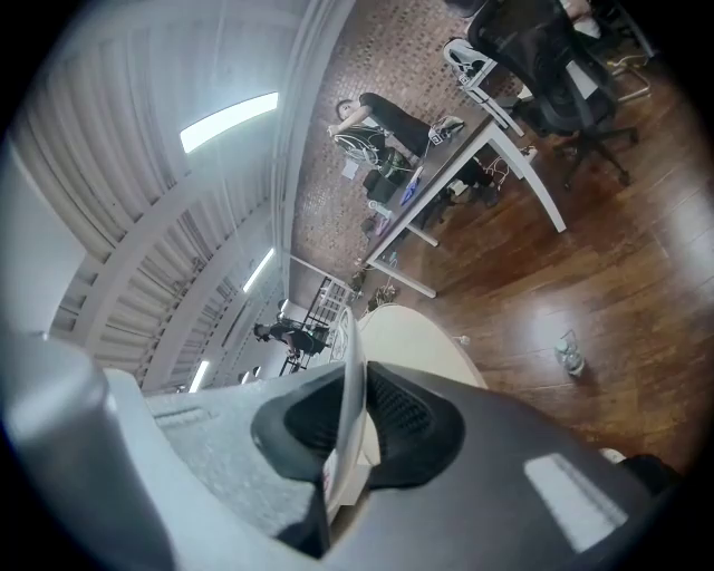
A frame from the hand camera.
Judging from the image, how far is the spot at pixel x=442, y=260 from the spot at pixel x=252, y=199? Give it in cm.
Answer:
approx 328.5 cm
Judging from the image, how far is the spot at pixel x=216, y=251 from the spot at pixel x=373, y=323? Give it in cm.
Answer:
approx 312.9 cm
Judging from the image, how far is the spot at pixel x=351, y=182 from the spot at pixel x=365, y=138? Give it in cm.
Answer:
approx 164.2 cm
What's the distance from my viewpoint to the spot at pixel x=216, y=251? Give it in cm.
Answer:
It's 233.3 cm away.
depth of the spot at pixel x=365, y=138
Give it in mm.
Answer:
The depth is 1086 mm.
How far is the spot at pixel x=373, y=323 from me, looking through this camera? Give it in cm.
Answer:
It's 52.3 cm away.
